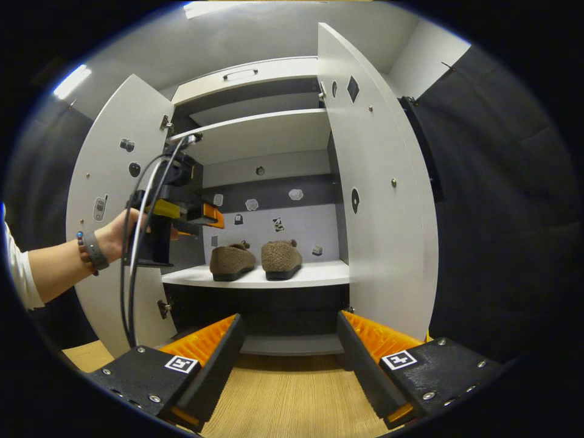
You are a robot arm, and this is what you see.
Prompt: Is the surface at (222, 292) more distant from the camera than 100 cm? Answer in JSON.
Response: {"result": false}

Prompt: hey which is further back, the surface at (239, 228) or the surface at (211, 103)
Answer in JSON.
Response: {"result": "surface at (239, 228)"}

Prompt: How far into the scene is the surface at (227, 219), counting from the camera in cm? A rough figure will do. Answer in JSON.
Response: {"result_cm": 70}

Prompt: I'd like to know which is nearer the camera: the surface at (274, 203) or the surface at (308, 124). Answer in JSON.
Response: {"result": "surface at (308, 124)"}

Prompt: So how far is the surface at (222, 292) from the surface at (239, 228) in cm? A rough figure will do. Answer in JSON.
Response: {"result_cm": 27}

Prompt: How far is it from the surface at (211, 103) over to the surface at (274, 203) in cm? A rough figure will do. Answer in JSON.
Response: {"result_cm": 46}

